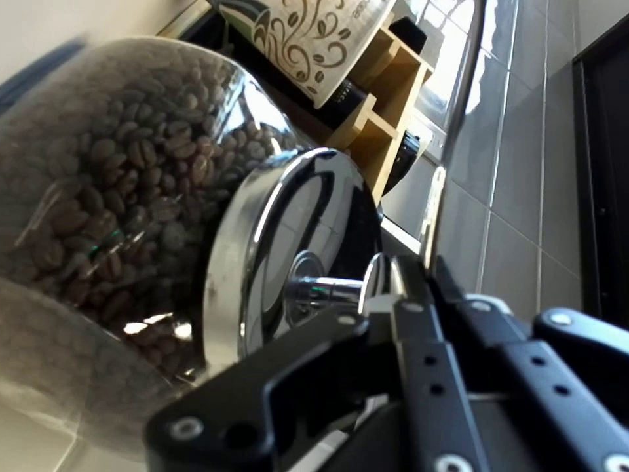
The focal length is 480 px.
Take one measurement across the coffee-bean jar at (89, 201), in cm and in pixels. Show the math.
True span ≈ 16.2 cm
Edges: (5, 401), (158, 38)
Span in pixels = √((158 - 5)² + (401 - 38)²) = 394 px
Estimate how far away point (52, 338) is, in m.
0.155
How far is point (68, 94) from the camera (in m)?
0.180
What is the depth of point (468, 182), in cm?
68.5
